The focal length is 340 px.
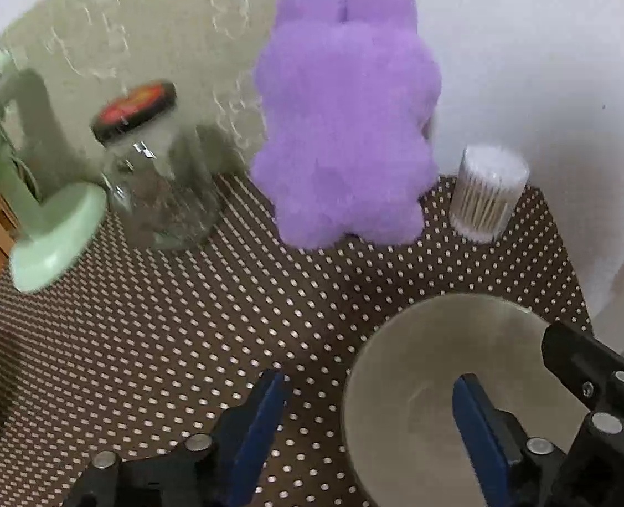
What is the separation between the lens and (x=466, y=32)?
22.7 centimetres

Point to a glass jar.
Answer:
[159,179]

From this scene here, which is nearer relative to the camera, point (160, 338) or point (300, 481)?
point (300, 481)

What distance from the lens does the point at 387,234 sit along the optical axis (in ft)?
0.849

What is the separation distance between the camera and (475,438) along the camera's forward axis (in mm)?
79

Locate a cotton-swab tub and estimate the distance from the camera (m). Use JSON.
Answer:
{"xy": [488, 195], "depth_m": 0.232}

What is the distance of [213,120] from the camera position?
333 mm

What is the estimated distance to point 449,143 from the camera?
12.45 inches

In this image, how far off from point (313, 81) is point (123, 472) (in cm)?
22.5

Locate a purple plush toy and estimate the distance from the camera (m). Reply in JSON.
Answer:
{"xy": [347, 123], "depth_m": 0.212}

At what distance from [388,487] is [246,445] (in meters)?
0.077

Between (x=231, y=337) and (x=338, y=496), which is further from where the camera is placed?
(x=231, y=337)

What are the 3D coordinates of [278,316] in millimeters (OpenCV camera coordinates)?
(-25, 45, 245)

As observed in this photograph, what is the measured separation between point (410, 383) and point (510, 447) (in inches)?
4.23

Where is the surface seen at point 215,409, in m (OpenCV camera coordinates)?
(-0.068, 0.101, 0.204)

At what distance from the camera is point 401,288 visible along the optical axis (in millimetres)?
249

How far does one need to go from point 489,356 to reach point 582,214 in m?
0.338

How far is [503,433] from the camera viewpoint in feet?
0.228

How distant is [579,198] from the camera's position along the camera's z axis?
1.076 ft

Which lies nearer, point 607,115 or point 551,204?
point 607,115
